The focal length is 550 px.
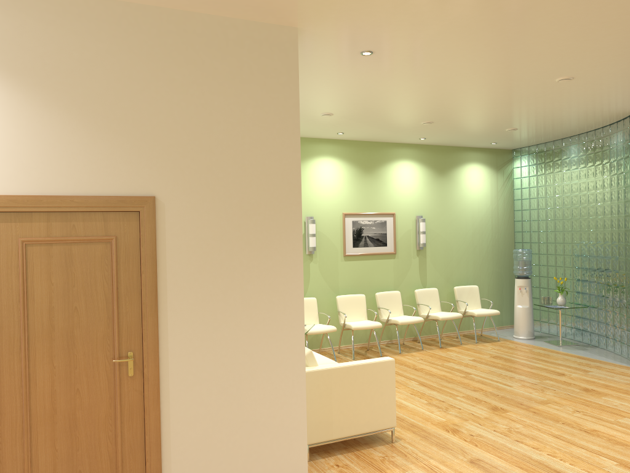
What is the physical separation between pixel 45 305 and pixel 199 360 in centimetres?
101

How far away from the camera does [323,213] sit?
859 cm

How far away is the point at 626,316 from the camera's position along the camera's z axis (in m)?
7.65

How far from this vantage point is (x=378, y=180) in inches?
356

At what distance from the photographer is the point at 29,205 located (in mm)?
3200

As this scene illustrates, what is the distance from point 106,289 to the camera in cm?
340

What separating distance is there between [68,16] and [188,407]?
257 centimetres

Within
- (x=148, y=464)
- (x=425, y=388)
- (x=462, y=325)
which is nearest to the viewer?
(x=148, y=464)

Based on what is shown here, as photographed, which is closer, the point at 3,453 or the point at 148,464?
the point at 3,453

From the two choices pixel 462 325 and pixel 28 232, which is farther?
pixel 462 325

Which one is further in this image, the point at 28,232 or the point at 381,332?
the point at 381,332

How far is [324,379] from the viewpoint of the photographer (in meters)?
4.50

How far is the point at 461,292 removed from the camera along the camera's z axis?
31.1 ft

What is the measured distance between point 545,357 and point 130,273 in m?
6.46

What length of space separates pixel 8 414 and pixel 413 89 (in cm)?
461

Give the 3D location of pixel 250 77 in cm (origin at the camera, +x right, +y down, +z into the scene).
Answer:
(-45, -110, 380)

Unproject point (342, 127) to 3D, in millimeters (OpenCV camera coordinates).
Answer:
(396, -1544, 7716)

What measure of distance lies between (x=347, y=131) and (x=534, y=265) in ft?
14.5

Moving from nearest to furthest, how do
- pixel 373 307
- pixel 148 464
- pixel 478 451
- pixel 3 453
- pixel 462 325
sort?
1. pixel 3 453
2. pixel 148 464
3. pixel 478 451
4. pixel 373 307
5. pixel 462 325

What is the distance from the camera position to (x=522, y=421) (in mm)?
5264

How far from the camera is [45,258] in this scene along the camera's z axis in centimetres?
326

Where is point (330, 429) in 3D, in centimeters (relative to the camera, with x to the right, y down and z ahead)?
(13, 160, 452)

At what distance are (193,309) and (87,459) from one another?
110 cm
